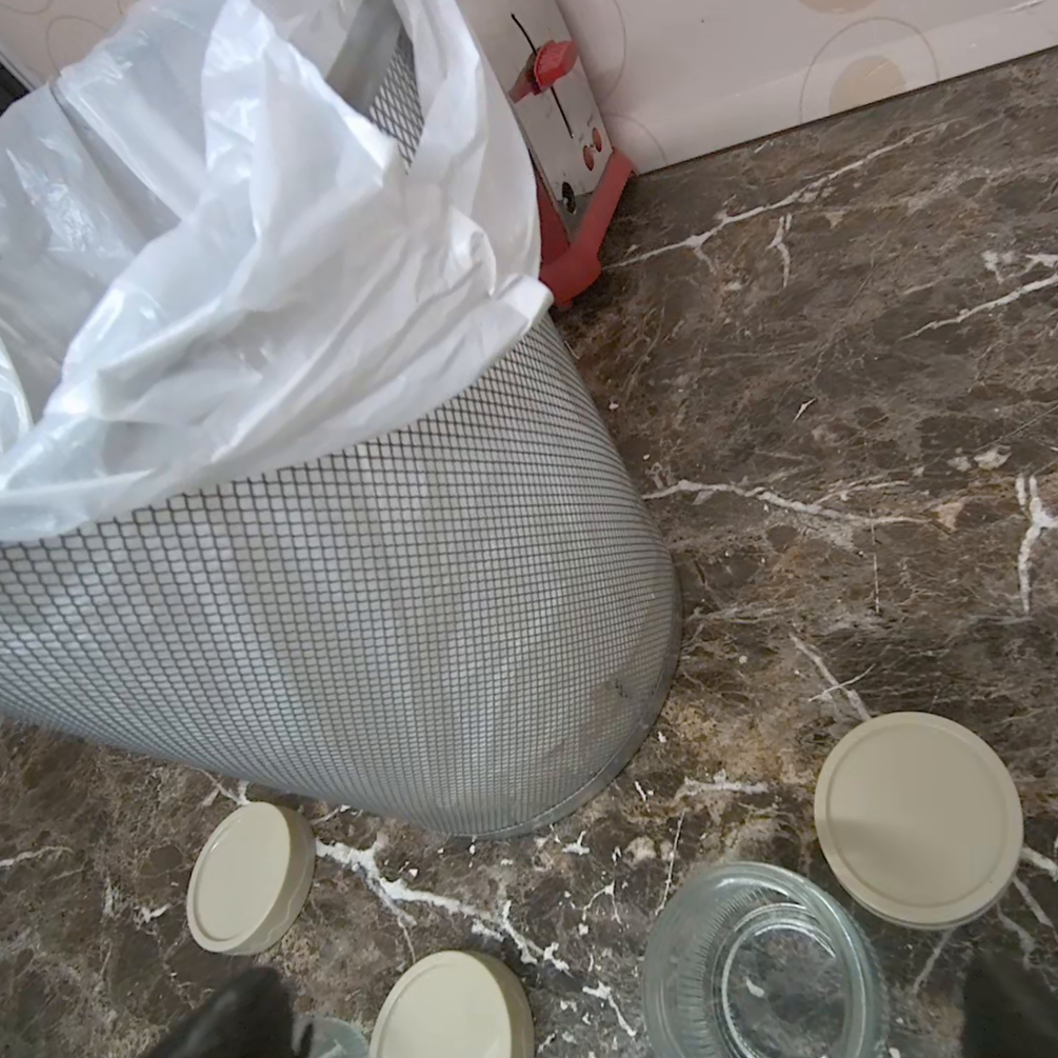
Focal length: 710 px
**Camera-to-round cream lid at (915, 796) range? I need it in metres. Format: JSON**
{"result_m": 0.290}

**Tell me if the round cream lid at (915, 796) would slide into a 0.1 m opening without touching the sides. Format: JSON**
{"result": true}

